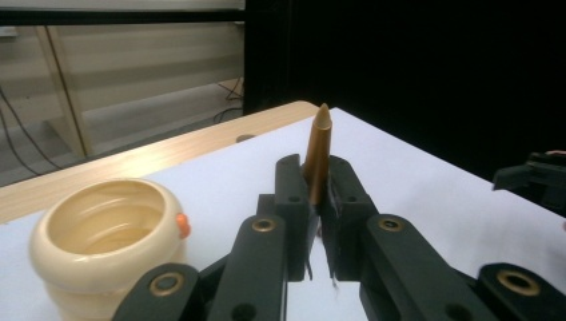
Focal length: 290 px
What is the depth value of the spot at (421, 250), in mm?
62 millimeters
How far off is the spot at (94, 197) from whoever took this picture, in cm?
24.3 centimeters
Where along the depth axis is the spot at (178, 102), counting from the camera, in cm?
188.7 centimeters
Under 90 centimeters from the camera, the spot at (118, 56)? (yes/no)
no
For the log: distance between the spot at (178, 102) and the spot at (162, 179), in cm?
162.4 centimeters
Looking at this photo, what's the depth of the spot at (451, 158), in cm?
104.7 centimeters
